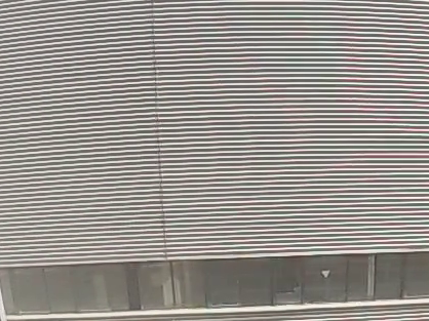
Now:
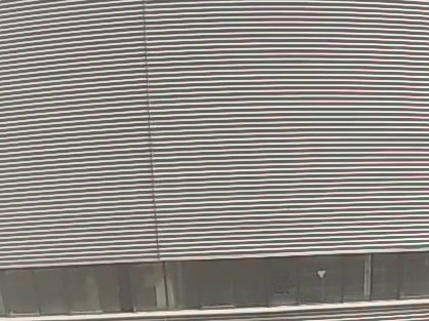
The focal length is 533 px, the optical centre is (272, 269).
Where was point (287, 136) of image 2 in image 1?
[301, 132]
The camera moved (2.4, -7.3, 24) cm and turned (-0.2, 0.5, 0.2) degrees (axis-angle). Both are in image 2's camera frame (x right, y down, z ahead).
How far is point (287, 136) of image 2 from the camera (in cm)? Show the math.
Match in image 1: (301, 132)
Lens distortion: small
Corrected for the turn = (301, 132) rotated by (0.2, -0.5, -0.2) degrees = (296, 130)
Shift in x = 296 - 287 = 9 px, too small to triangulate
Depth by eye ≈ 72.0 cm
